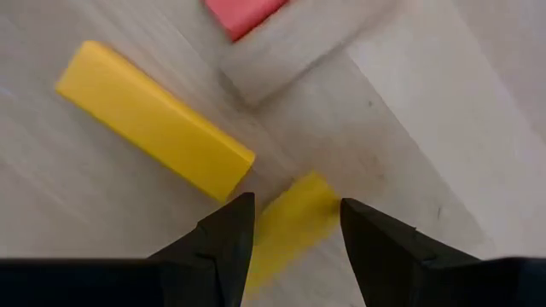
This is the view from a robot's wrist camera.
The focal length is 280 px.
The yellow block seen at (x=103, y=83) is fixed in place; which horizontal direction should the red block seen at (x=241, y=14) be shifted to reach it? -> Left
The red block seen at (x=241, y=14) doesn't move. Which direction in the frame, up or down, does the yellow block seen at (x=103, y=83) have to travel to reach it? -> Up
